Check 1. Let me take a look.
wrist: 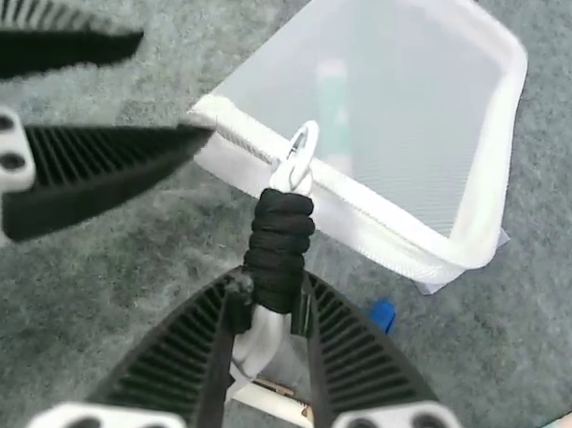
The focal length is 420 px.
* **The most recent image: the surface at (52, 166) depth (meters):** 0.12
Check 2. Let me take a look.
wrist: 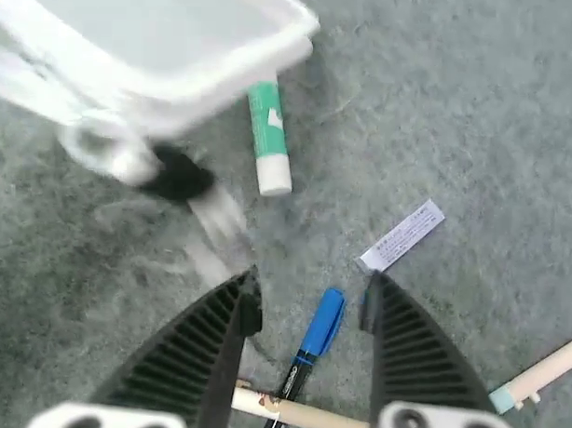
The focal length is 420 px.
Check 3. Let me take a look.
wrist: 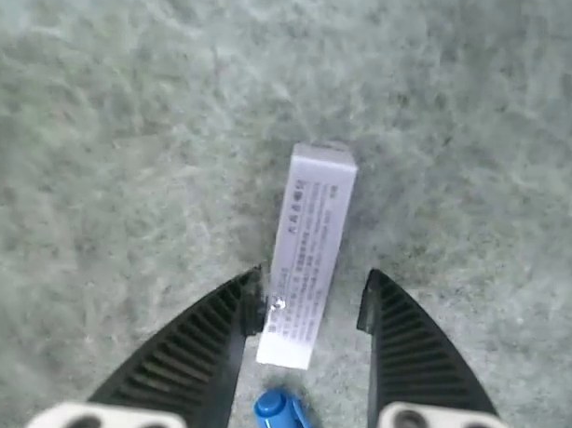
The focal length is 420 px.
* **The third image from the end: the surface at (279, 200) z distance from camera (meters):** 0.13
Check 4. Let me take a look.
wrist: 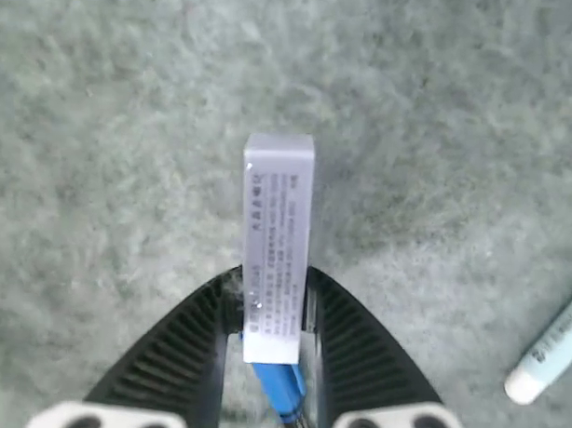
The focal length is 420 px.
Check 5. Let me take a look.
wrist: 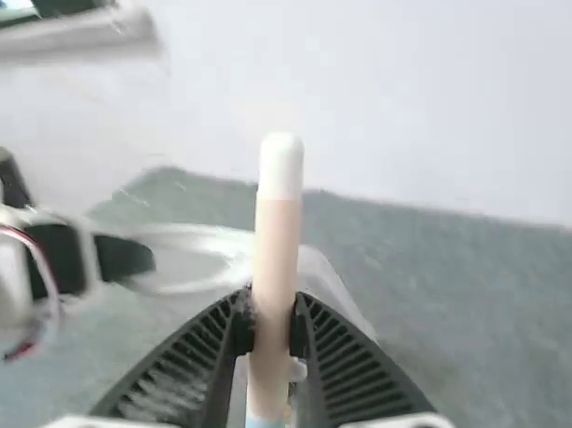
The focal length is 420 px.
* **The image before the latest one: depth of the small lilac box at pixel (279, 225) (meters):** 0.11
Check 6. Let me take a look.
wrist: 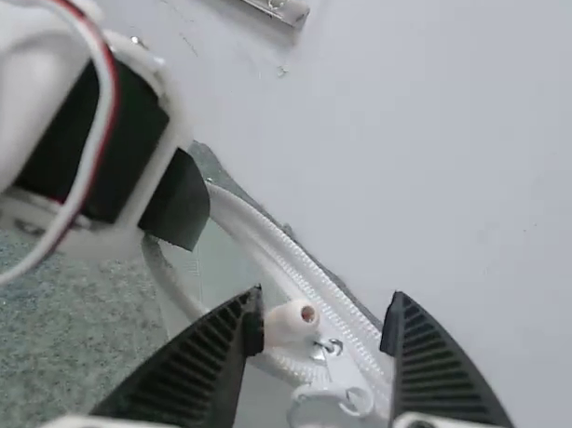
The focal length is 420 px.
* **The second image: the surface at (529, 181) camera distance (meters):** 0.28
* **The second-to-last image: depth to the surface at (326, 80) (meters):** 0.59
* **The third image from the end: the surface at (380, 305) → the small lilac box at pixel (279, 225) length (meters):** 0.07
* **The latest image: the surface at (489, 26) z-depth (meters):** 0.40
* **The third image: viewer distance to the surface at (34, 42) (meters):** 0.11
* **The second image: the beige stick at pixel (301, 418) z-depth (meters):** 0.22
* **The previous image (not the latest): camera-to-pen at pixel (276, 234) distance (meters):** 0.12
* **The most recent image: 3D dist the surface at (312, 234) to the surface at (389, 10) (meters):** 0.28
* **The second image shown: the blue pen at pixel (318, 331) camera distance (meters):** 0.24
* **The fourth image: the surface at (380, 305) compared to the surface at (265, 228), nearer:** surface at (265, 228)
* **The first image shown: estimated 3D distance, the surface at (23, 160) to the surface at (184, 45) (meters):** 0.18
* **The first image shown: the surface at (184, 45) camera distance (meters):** 0.27
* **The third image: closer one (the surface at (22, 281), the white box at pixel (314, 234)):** white box at pixel (314, 234)
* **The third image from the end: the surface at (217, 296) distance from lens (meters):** 0.12
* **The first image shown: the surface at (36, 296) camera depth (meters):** 0.23
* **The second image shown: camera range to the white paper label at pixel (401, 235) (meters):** 0.26
